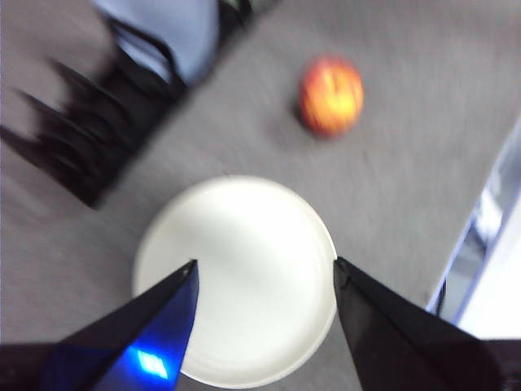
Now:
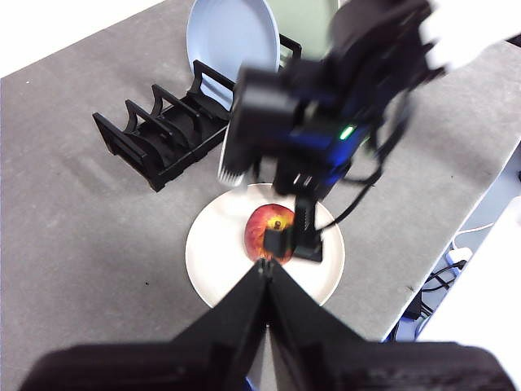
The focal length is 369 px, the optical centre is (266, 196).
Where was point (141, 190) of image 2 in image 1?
[74, 209]
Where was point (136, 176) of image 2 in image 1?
[66, 191]
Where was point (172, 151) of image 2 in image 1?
[102, 154]
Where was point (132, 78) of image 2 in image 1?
[46, 54]
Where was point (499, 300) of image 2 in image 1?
out of view
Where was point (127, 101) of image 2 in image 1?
[28, 98]
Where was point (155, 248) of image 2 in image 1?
[101, 287]
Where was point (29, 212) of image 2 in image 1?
out of view
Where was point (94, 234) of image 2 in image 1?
[23, 278]
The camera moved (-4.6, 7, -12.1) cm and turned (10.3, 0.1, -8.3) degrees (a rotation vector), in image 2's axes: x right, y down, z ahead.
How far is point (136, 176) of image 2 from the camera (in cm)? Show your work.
In image 1: (66, 191)
Lens distortion: small
Without the rotation = (66, 191) rotated by (-10.3, -0.1, 8.3) degrees = (62, 228)
Parallax in x = 62 - 136 = -74 px
Pixels from centre = 62 - 266 = -204 px
Depth = (focal length * move right - pixels from centre * move ahead) / parallax = (369 * (-4.6) - (-204) * (-12.1)) / (-74) = (-1697.4 - 2468.4) / (-74) = -4165.8 / (-74) = 56.3 cm
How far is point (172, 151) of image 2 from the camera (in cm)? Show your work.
In image 1: (102, 154)
Lens distortion: small
Without the rotation = (102, 154) rotated by (-10.3, -0.1, 8.3) degrees = (106, 197)
Parallax in x = 106 - 172 = -66 px
Pixels from centre = 106 - 266 = -160 px
Depth = (focal length * move right - pixels from centre * move ahead) / parallax = (369 * (-4.6) - (-160) * (-12.1)) / (-66) = (-1697.4 - 1936) / (-66) = -3633.4 / (-66) = 55.1 cm
